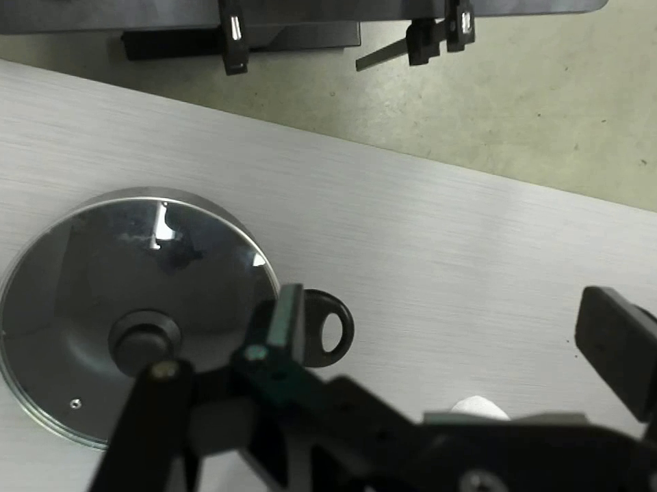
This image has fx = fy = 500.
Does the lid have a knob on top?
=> Yes, it does.
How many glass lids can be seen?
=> There is one glass lid.
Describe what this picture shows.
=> A round pan with a glass lid sits on a light grey surface, with dark gripper parts in the foreground and a greenish floor beyond.
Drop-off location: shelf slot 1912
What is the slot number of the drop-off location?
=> Slot 1912
between point (127, 113) and the counter at (426, 226) which is further from camera
=> The counter at (426, 226)
